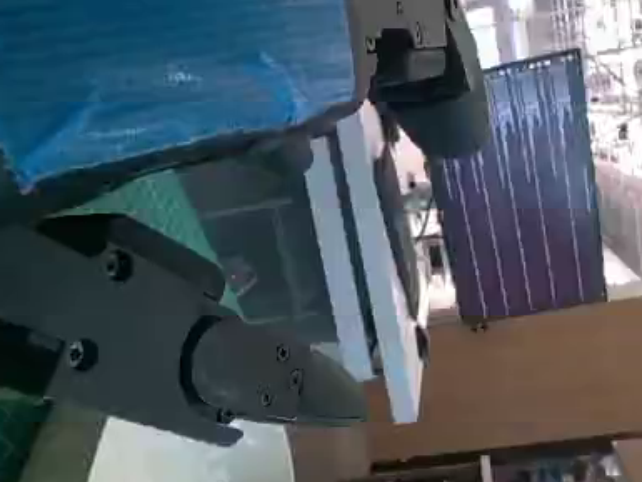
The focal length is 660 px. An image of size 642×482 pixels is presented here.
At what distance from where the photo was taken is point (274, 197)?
1.755 meters

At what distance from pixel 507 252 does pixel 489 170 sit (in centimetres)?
19.6

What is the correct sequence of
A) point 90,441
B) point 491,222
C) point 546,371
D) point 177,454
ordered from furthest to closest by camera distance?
point 546,371 > point 491,222 > point 177,454 > point 90,441

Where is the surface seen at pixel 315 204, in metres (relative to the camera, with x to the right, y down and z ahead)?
(-0.008, -0.077, 1.404)

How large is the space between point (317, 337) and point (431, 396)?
97.73 inches

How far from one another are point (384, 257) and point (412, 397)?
0.315 m

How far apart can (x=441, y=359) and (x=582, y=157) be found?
2974 mm

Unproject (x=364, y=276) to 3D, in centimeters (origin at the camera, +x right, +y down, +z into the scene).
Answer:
(9.7, 7.7, 143.2)

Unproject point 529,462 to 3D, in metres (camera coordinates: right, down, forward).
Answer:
(1.146, 1.221, 3.466)

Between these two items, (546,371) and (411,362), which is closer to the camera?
(411,362)

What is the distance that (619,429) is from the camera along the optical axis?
3488 mm

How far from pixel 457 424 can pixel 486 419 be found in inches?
6.67

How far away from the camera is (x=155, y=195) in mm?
469

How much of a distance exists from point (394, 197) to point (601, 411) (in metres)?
2.733

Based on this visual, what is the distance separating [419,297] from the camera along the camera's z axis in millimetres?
1675

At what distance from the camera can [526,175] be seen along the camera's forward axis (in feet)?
4.641

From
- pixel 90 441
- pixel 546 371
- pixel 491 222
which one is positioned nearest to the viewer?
pixel 90 441

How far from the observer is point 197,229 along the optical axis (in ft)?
1.753

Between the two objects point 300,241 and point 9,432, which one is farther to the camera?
point 300,241

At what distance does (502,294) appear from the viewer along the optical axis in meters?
1.497

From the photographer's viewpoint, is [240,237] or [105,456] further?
[240,237]

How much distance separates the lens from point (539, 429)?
3.606 m

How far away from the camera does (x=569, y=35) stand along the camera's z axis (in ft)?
15.515
